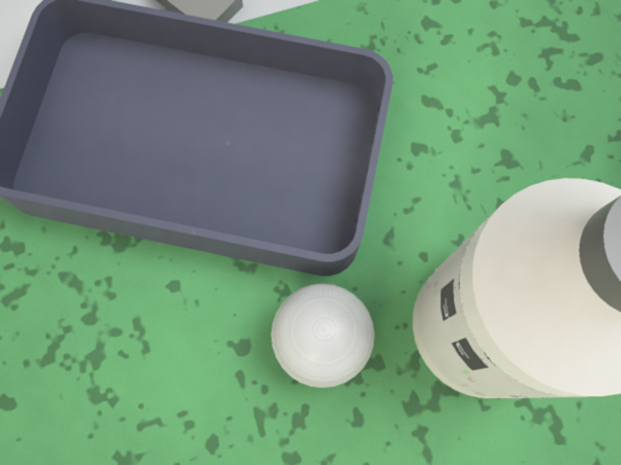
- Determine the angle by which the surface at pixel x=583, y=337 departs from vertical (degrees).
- about 33°
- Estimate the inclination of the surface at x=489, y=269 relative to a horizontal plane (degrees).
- about 57°
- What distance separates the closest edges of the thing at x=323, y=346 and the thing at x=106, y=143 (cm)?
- about 0.8 centimeters
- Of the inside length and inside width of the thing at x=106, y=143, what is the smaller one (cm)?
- about 9.5 centimeters
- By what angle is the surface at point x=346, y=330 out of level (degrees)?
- about 24°
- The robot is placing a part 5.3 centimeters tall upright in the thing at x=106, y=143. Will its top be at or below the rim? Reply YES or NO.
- NO
